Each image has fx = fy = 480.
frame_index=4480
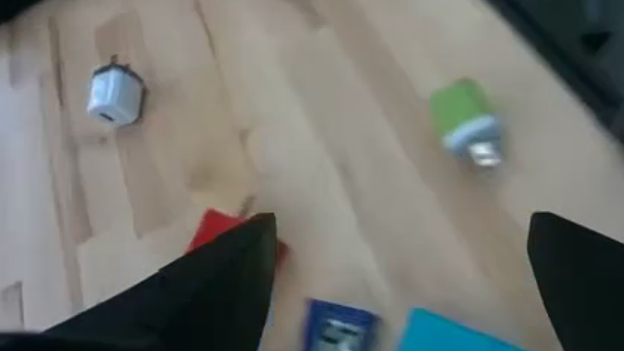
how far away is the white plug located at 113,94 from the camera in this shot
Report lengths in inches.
13.7in
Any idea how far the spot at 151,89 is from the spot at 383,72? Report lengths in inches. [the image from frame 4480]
7.2in
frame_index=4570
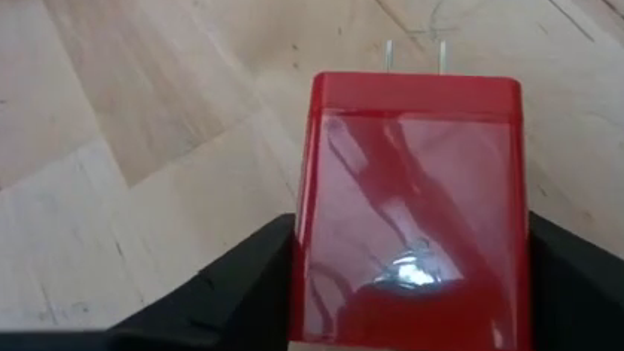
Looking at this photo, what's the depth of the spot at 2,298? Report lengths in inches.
5.0in
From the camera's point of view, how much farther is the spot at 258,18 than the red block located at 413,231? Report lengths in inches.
2.3in
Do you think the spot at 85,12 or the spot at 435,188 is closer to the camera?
the spot at 435,188
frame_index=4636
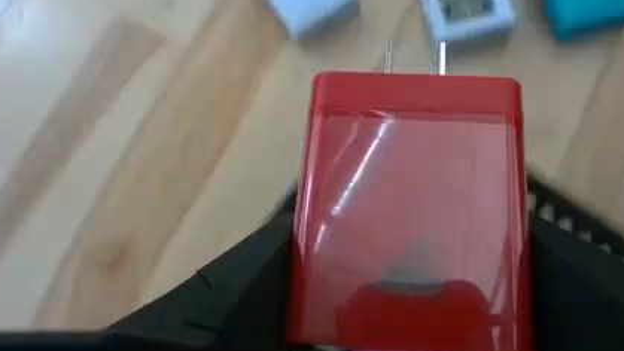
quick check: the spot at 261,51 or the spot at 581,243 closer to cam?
the spot at 581,243
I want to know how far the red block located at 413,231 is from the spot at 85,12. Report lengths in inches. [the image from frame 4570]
5.2in
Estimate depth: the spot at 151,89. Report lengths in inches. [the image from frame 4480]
14.9in
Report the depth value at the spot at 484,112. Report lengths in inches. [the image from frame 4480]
9.4in
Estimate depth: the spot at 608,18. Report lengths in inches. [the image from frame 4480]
46.4in
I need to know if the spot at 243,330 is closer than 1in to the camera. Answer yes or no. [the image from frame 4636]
no
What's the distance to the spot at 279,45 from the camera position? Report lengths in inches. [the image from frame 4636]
8.9in
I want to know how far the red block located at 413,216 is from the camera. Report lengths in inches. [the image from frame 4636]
3.5in
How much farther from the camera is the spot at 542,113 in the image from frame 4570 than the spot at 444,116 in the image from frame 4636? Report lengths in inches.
1.1in
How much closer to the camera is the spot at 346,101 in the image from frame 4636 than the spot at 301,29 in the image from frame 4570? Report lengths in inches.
1.8in
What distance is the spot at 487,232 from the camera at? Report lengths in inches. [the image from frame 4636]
3.3in
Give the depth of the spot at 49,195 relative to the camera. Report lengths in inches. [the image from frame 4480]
14.6in
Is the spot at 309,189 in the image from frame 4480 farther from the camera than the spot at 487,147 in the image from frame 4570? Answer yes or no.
yes
